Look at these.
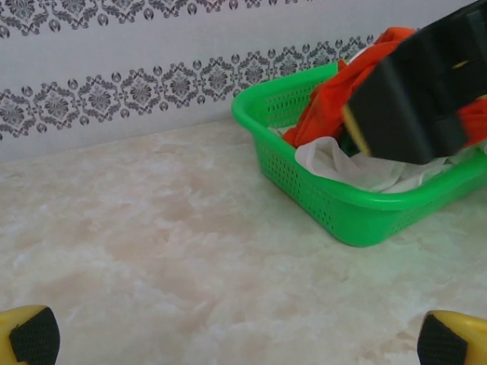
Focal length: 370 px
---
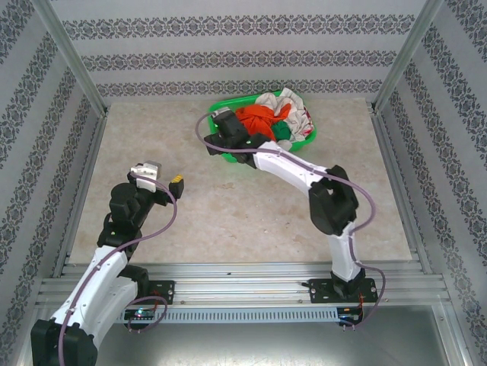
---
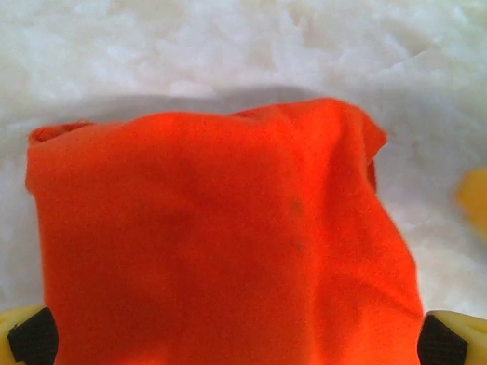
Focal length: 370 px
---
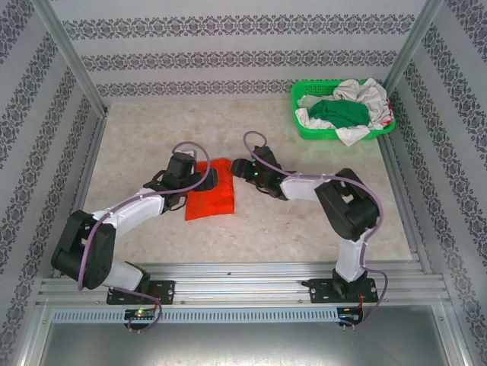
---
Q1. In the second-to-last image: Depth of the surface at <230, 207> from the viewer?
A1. The depth of the surface at <230, 207> is 16.0 centimeters.

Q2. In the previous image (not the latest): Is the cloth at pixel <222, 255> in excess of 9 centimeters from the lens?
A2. Yes.

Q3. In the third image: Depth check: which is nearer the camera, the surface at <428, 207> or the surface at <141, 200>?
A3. When the surface at <428, 207> and the surface at <141, 200> are compared by distance to the camera, the closer is the surface at <141, 200>.

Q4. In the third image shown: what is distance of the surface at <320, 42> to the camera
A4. The distance from the camera to the surface at <320, 42> comes out to 25.8 centimeters.

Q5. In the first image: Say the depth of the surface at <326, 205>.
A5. The picture puts the surface at <326, 205> at a depth of 36.6 centimeters.

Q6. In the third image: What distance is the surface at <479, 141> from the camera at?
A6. The camera sees the surface at <479, 141> at a depth of 27.2 centimeters.

